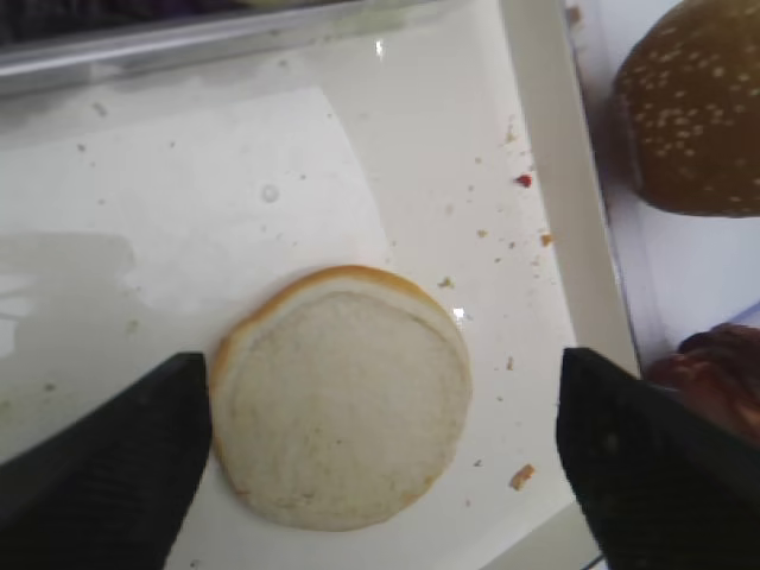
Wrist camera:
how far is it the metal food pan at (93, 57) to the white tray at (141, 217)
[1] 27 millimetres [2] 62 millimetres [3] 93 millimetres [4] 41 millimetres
2
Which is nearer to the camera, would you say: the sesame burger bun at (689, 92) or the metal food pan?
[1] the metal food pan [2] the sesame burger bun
1
